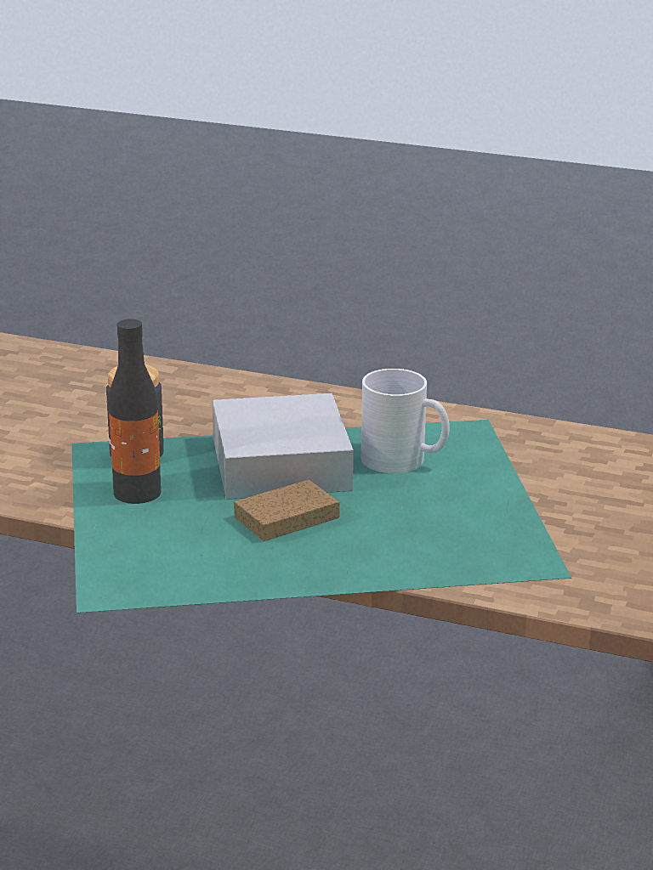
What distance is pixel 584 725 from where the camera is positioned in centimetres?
330.8

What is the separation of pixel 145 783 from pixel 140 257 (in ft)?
9.014

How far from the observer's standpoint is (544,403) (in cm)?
460.7

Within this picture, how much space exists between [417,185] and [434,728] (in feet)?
10.907

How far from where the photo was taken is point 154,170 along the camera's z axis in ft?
21.015

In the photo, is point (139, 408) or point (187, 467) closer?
point (139, 408)

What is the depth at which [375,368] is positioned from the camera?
189.25 inches

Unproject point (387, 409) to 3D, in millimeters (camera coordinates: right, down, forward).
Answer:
(77, -33, 2176)

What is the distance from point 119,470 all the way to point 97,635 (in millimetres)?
1518

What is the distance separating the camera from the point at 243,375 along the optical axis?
8.162 ft

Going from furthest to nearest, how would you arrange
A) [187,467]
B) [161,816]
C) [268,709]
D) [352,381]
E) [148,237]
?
[148,237]
[352,381]
[268,709]
[161,816]
[187,467]

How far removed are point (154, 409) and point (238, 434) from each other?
133mm

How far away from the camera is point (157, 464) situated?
7.001 feet

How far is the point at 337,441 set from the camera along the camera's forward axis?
216.5cm

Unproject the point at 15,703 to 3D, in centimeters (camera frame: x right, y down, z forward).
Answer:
(-61.1, 52.7, 335.9)

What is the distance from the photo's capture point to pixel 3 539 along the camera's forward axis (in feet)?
12.904

